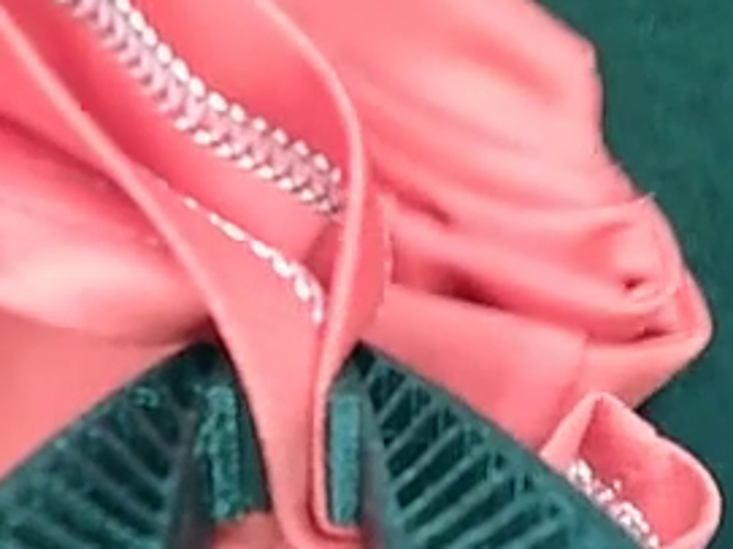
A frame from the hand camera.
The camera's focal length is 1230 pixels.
Is the surface at (x=328, y=520) or the surface at (x=726, y=185) the nearer one?

the surface at (x=328, y=520)

Quick one: depth of the surface at (x=344, y=377)? I need it in mm. Roughly is fine.

126 mm

Compute the norm of the vector from the surface at (x=142, y=312) to the surface at (x=623, y=25). I need it in mm. Roughly is fine.

94 mm

Need depth of the surface at (x=647, y=60) from the camera. I need it in mm. Roughly is fine.

185 mm

The surface at (x=142, y=312) or the surface at (x=691, y=39): which one is farther away from the camera?

the surface at (x=691, y=39)

How far away from the viewer does the surface at (x=623, y=25) sit? I need it in mm. Roughly is fine.

185 mm

